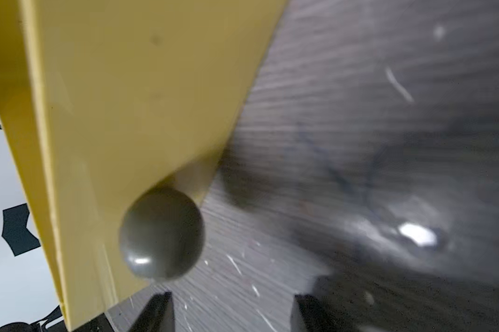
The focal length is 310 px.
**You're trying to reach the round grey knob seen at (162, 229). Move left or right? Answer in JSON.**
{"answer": "left"}

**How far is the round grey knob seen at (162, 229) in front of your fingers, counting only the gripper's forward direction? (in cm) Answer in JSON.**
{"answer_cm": 1}

